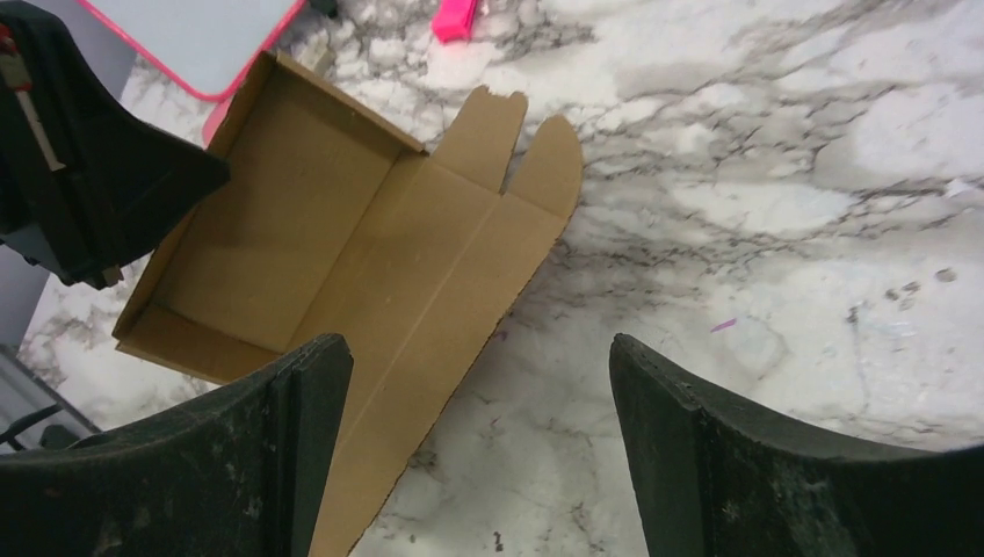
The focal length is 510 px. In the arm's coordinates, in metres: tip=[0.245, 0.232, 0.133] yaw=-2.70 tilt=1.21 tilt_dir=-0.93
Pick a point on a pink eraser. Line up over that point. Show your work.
Pink eraser: at (446, 28)
Where the gripper would land: (597, 379)
Error right in the image ≈ -0.080 m
Error up in the image ≈ 0.233 m
Image right, in the arm's axes = (cos(yaw), sin(yaw)) = (cos(-2.70), sin(-2.70)) = (-0.904, -0.427)
Image up, in the arm's axes = (-sin(yaw), cos(yaw)) = (0.427, -0.904)
Move = error right × image right + error up × image up = -0.080 × (-0.904, -0.427) + 0.233 × (0.427, -0.904) = (0.172, -0.176) m
Target = tip + move = (0.245, 0.232) + (0.172, -0.176) = (0.417, 0.056) m
Distance to move = √(0.172² + (-0.176)²) = 0.246 m
Lined up before moving (within 0.02 m)? 0.246 ≥ 0.02, so no
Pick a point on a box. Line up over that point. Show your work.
Box: at (363, 238)
Where the gripper would land: (597, 379)
Error right in the image ≈ -0.129 m
Error up in the image ≈ 0.089 m
Image right, in the arm's axes = (cos(yaw), sin(yaw)) = (cos(-2.70), sin(-2.70)) = (-0.904, -0.427)
Image up, in the arm's axes = (-sin(yaw), cos(yaw)) = (0.427, -0.904)
Move = error right × image right + error up × image up = -0.129 × (-0.904, -0.427) + 0.089 × (0.427, -0.904) = (0.155, -0.025) m
Target = tip + move = (0.245, 0.232) + (0.155, -0.025) = (0.400, 0.207) m
Distance to move = √(0.155² + (-0.025)²) = 0.157 m
Lined up before moving (within 0.02 m)? 0.157 ≥ 0.02, so no
